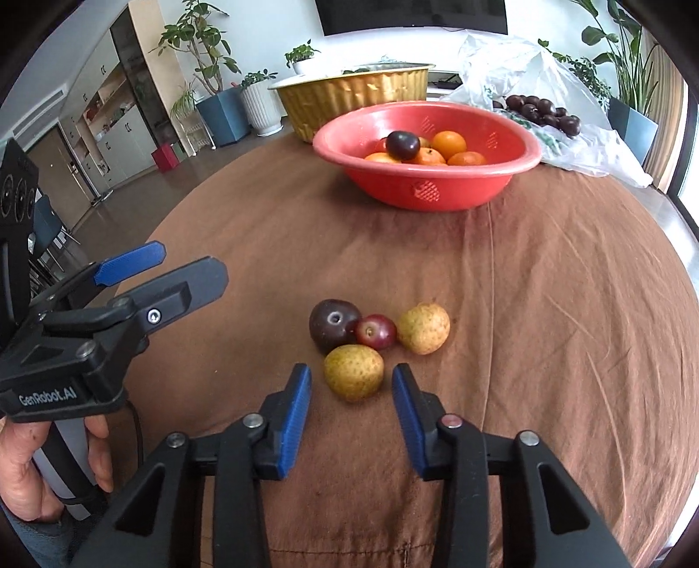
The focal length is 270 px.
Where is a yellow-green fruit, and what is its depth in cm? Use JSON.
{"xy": [353, 367], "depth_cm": 11.3}
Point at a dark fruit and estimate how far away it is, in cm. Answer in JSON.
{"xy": [333, 320], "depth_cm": 13.2}
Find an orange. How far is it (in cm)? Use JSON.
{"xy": [448, 143], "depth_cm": 22.1}
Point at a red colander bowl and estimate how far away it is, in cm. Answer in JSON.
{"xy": [348, 139], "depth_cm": 22.8}
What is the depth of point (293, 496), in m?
0.102
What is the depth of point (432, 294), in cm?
15.6
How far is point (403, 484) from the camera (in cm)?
9.9
